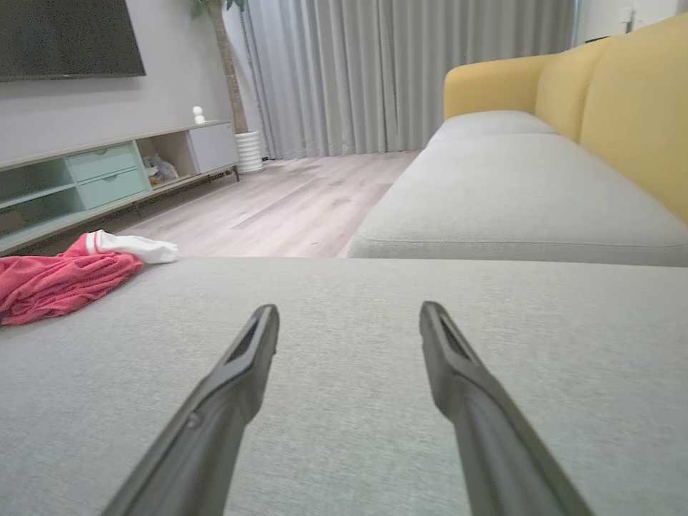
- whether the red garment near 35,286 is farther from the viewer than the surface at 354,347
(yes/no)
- Yes.
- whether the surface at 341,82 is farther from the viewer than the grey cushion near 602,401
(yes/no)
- Yes.
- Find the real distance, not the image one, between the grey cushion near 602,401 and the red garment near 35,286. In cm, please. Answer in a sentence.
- From the grey cushion near 602,401 to the red garment near 35,286 it is 54.6 cm.
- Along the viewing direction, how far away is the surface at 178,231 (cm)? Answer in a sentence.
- From where the picture was taken, the surface at 178,231 is about 197.9 cm away.
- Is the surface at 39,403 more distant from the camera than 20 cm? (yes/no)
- Yes.
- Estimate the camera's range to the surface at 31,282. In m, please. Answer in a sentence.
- The distance from the camera to the surface at 31,282 is 0.390 m.
